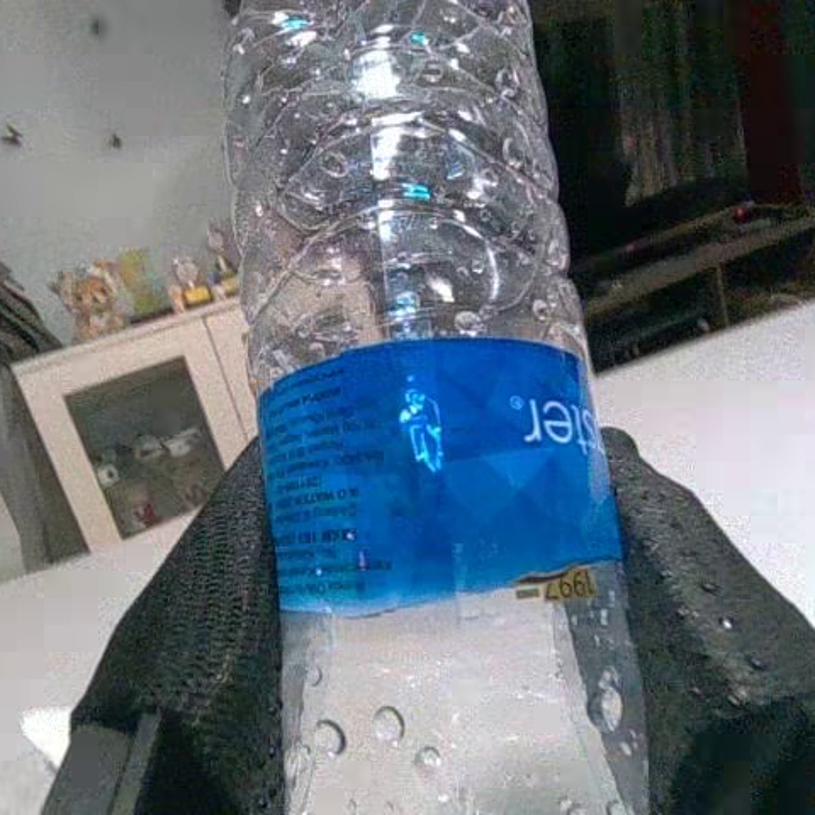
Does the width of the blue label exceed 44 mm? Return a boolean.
false

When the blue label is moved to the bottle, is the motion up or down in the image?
up

